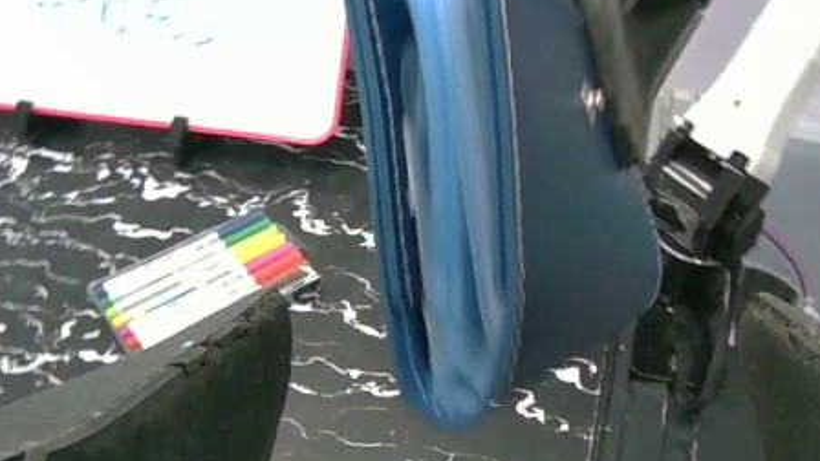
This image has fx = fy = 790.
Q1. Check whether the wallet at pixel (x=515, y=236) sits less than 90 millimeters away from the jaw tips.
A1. Yes.

